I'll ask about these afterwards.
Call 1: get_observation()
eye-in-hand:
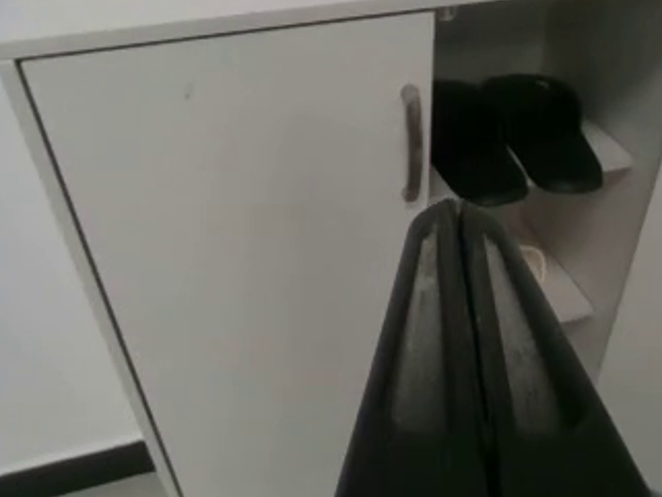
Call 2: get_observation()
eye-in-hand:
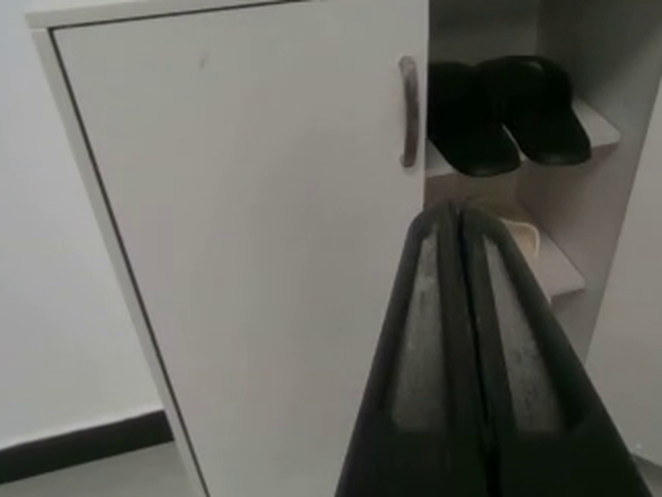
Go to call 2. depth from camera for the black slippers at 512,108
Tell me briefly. Maybe 21.3 in.
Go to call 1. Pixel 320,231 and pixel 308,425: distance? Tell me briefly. My estimate is 7.0 in.
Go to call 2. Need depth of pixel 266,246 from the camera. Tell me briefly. Roughly 16.8 in from the viewpoint.
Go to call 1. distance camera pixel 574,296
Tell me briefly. Looks like 23.9 in.
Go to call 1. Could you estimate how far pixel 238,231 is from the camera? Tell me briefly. Roughly 14.6 in.
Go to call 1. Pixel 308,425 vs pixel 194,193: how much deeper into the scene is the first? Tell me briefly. Around 5.9 in deeper.
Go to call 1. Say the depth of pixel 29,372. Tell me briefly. Roughly 27.0 in from the viewpoint.
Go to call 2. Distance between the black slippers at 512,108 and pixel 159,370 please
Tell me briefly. Just about 13.1 in.
